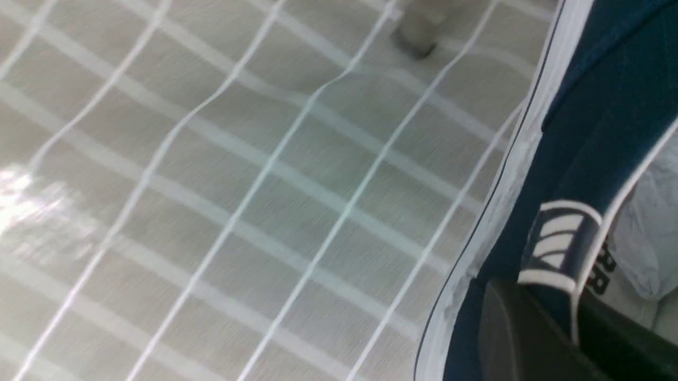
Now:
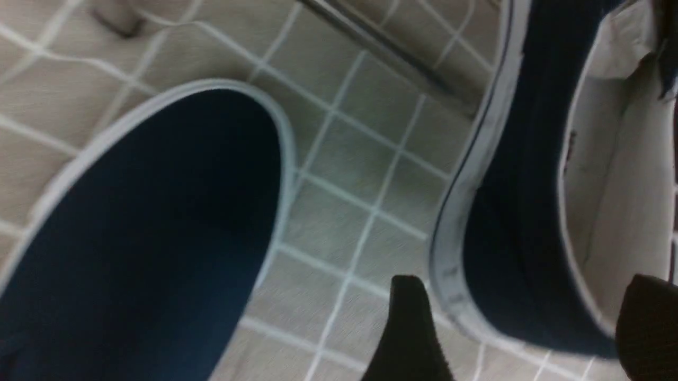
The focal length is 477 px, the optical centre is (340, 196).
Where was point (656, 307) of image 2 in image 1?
on the gripper
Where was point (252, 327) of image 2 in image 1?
hidden
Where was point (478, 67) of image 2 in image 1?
out of view
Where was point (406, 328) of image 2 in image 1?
on the gripper
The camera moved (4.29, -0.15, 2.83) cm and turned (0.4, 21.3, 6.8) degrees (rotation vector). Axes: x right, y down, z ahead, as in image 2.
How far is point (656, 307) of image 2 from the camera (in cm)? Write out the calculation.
Same point in image 1: it moves with the camera, so can't triangulate
Depth by eye ≈ 10.6 cm
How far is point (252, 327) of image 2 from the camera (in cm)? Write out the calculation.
Same point in image 1: hidden, so can't triangulate
Depth by eye ≈ 23.4 cm
